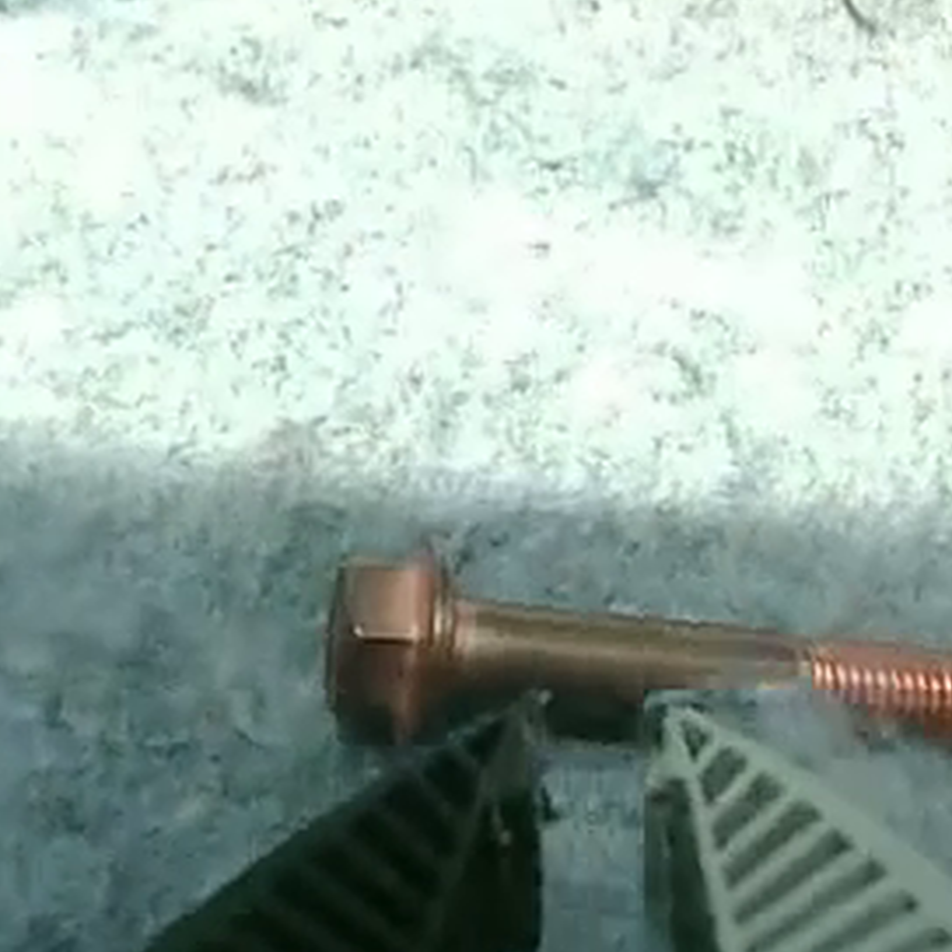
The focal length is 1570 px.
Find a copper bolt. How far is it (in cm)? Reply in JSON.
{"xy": [404, 642], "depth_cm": 14.2}
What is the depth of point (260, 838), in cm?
15.4
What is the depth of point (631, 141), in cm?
16.5
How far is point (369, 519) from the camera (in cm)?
15.7
